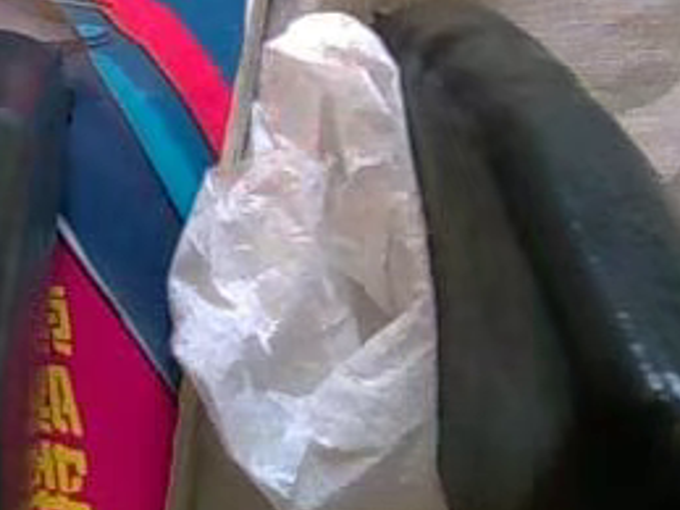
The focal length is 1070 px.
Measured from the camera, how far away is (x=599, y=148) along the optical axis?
2.88 inches

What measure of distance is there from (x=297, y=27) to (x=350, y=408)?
1.43 inches

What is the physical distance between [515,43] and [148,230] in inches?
1.43

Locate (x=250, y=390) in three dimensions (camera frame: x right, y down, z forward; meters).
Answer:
(-0.008, 0.011, 0.091)

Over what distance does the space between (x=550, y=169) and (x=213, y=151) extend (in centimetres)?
3.8

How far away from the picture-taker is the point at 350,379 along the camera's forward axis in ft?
0.295

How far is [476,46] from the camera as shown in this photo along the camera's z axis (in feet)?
0.292

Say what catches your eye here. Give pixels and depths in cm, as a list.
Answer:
- crumpled white wad (303, 282): 9.3 cm

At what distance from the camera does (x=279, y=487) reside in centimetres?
9.1

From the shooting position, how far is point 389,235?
92 mm

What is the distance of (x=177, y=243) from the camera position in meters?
0.096

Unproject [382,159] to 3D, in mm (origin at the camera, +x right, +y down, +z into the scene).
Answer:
(3, -8, 93)

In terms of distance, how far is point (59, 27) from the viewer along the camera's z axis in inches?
3.94

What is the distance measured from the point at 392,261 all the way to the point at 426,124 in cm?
1.2

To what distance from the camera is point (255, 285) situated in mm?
93
